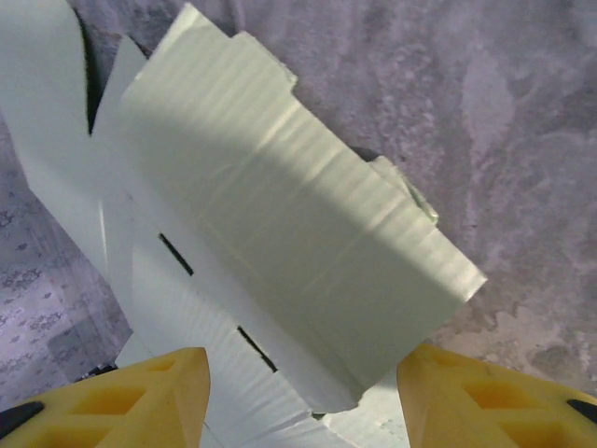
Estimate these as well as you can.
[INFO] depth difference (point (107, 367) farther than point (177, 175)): 17.4 inches
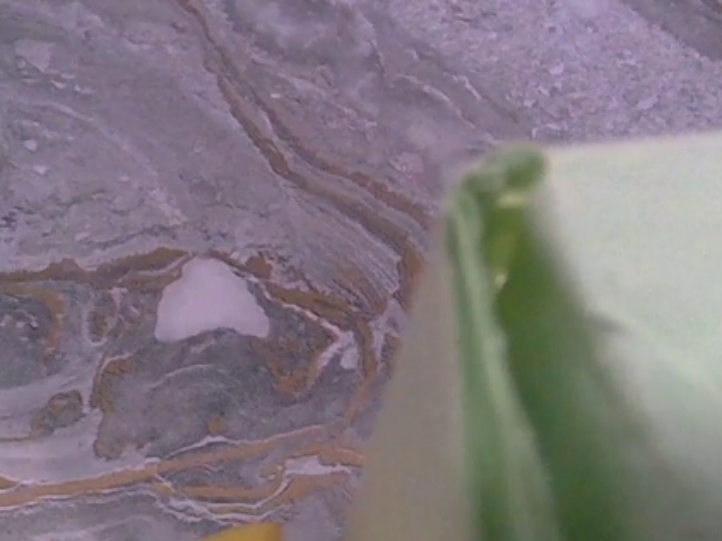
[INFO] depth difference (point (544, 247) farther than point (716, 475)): 1.1 inches
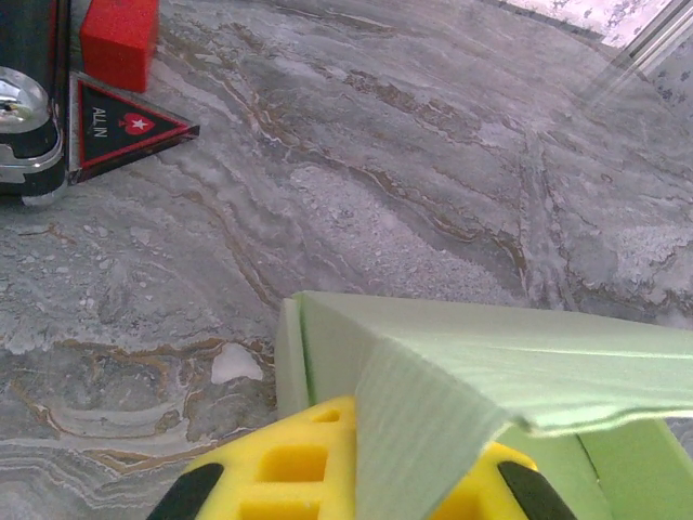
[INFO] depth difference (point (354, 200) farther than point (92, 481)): 4.5 inches
